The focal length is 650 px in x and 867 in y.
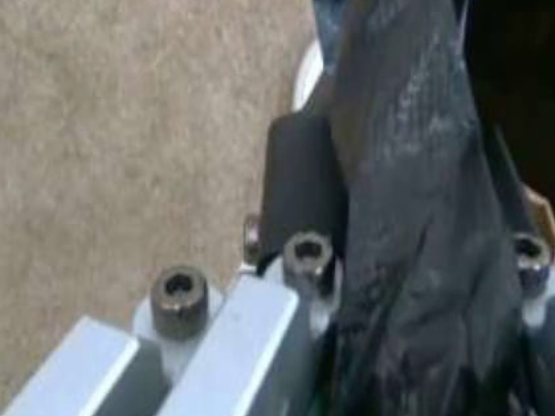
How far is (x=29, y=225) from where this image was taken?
1.547 ft

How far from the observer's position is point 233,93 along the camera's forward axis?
0.560 m

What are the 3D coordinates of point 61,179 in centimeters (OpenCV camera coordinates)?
(-15.8, -1.7, 48.7)

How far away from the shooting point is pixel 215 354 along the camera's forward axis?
3.24 inches

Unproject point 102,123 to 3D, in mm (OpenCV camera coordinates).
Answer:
(-135, -50, 508)

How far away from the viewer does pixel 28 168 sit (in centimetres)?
47.9

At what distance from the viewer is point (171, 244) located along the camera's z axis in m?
0.508

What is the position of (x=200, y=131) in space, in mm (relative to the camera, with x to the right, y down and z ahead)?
(-63, -48, 540)

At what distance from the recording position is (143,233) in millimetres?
501

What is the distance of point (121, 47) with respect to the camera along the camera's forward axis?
529mm

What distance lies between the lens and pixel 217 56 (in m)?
0.562

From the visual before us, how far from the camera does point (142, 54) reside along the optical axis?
21.05 inches
